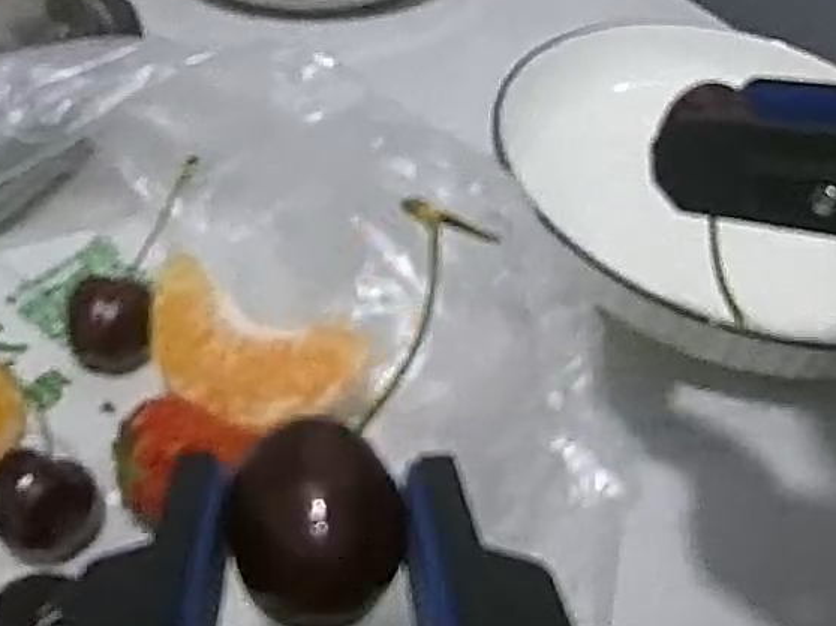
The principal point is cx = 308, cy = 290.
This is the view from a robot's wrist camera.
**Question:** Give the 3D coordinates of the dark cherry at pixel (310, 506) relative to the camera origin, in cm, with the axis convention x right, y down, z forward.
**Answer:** 0.0, 3.0, 10.8

